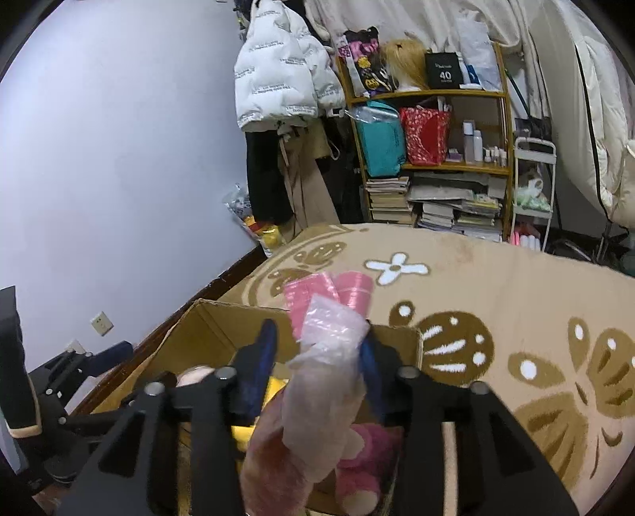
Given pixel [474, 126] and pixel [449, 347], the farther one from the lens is pixel [474, 126].
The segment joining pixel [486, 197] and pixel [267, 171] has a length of 98.9 centimetres.
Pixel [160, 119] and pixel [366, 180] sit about 102.0 centimetres from each other.
